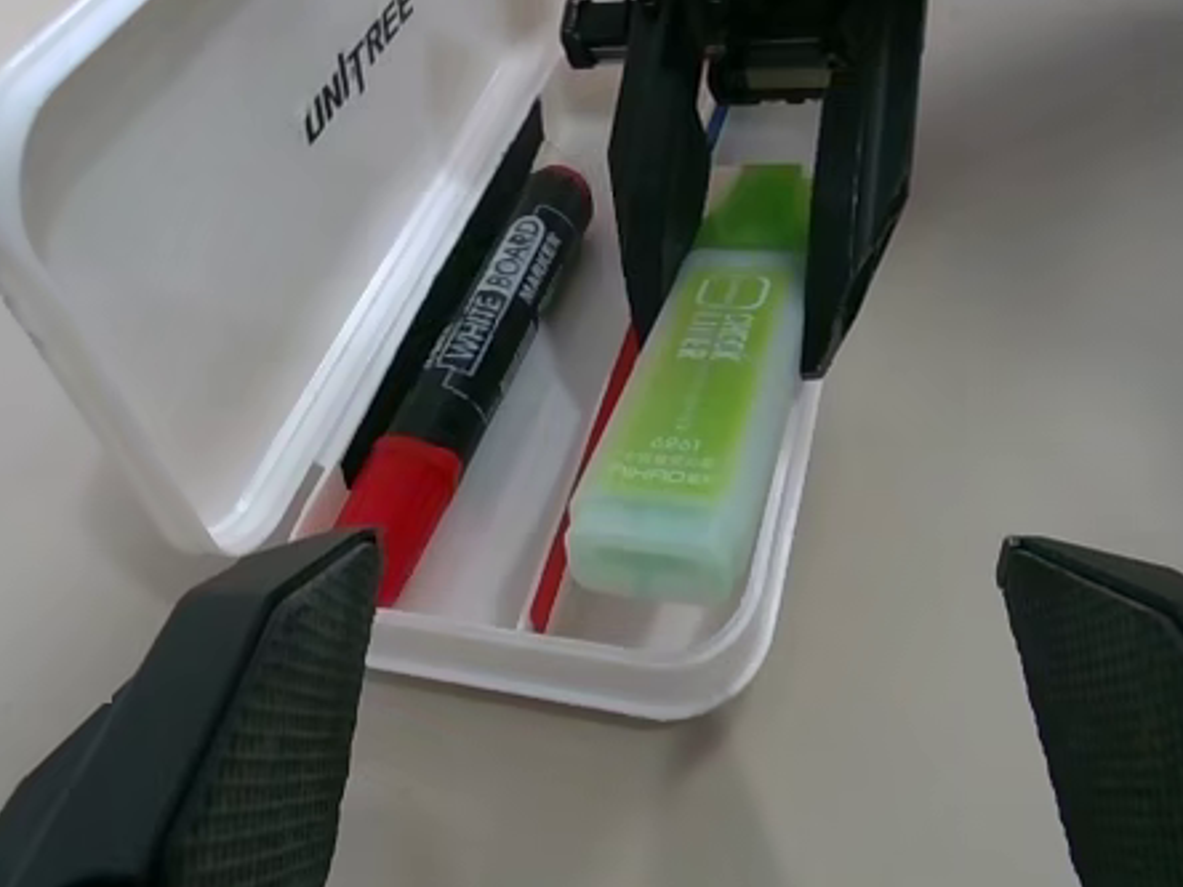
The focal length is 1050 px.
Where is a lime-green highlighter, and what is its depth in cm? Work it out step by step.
Pixel: (704, 384)
Endpoints: (637, 363), (789, 405)
Size in the image = sqrt((789 - 637)^2 + (405 - 363)^2) = 158 px
Physical size ≈ 2.5 cm
Depth = focal length * physical size / size in the image = 1050 * 2.5 / 158 = 16.6 cm
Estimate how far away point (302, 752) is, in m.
0.077
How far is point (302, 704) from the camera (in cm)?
7.8
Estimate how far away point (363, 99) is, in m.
0.229
